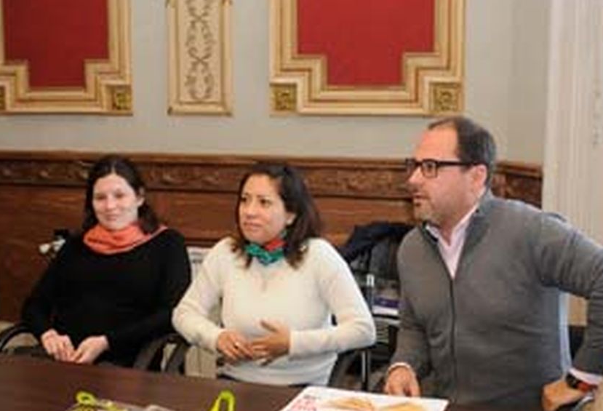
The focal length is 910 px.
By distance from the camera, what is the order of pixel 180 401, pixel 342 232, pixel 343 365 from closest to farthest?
1. pixel 180 401
2. pixel 343 365
3. pixel 342 232

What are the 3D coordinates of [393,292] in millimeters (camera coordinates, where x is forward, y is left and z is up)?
(3369, -343, -323)

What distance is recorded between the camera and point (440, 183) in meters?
2.34

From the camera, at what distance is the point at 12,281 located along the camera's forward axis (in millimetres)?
4474

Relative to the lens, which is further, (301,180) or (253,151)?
(253,151)

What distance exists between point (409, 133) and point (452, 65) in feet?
1.08

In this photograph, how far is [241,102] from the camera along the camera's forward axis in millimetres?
3994

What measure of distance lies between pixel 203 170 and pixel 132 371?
1.95 metres

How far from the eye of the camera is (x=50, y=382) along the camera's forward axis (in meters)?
2.10

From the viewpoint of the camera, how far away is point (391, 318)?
3.28 m

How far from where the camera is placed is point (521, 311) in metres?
2.32

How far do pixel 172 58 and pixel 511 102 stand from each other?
1.50 metres

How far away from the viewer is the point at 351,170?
12.6ft

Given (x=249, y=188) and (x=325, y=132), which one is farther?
(x=325, y=132)

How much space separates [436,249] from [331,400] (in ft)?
2.09

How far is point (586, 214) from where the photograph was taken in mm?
3167

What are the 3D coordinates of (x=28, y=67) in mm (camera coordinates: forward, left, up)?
(4347, 1291, 651)

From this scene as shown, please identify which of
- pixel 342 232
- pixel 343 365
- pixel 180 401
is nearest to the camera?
pixel 180 401

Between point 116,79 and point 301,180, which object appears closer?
point 301,180

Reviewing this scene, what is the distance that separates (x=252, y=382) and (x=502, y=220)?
815 millimetres

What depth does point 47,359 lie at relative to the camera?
2403mm

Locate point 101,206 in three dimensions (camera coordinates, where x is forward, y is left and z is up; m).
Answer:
(3.02, 0.66, -0.01)

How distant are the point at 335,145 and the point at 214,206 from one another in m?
0.64
